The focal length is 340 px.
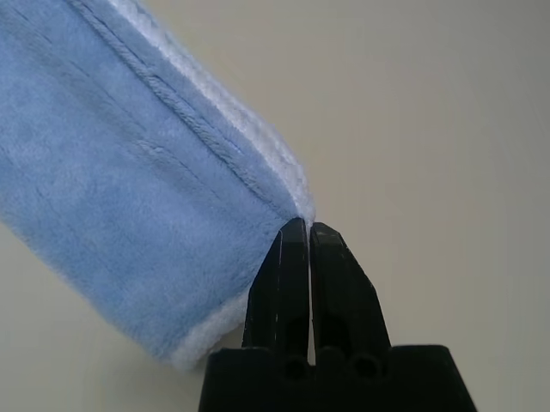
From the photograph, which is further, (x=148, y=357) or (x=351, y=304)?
(x=148, y=357)

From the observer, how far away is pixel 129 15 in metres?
0.147

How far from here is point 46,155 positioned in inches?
4.94

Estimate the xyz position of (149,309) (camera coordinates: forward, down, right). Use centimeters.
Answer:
(12.1, 3.7, -4.3)

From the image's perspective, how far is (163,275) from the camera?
125 millimetres

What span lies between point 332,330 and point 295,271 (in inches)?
0.75

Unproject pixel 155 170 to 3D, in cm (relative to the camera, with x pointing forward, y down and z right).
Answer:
(13.5, -1.5, -4.6)

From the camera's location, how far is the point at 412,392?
0.056 meters

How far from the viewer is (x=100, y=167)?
129mm

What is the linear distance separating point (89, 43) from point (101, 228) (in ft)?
0.261

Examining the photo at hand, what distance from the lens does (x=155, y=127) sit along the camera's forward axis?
0.452 ft

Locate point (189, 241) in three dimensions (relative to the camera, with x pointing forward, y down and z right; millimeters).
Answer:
(130, 13, -31)

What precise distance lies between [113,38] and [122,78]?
2.0cm

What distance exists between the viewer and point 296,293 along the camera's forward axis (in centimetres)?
8.7

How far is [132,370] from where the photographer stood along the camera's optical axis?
0.406 feet

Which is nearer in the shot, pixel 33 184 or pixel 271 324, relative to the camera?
pixel 271 324

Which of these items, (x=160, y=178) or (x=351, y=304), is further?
(x=160, y=178)

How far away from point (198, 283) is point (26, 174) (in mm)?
75

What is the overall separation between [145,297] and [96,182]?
0.047 meters

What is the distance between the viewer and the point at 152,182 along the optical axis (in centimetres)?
13.3

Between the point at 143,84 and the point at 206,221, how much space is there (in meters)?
0.064
